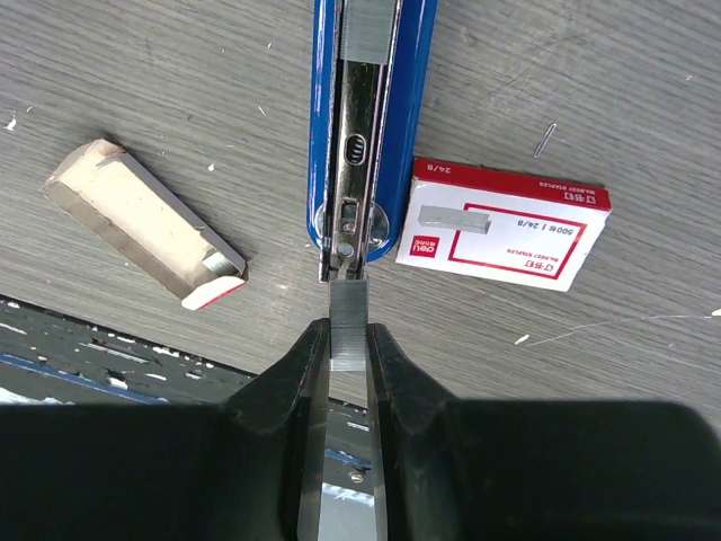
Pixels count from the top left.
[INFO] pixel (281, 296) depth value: 21.5 cm
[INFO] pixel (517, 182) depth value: 15.2 cm
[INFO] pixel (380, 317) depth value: 21.5 cm
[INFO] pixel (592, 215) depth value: 15.0 cm
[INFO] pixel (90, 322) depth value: 25.0 cm
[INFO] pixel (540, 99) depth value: 13.8 cm
